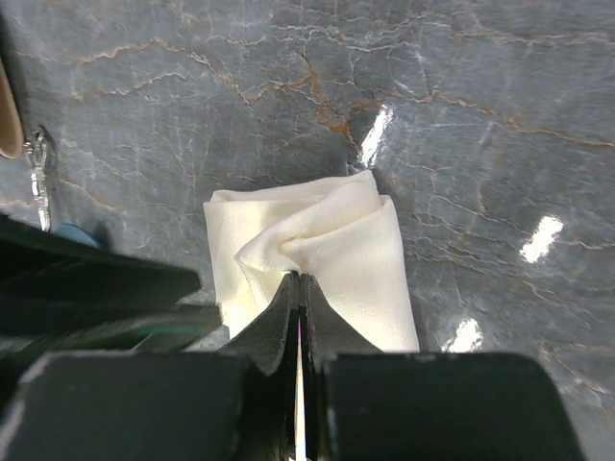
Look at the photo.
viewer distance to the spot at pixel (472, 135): 5.7in
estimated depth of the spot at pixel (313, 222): 5.7in
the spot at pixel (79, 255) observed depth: 5.6in
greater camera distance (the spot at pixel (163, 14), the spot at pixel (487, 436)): the spot at pixel (163, 14)
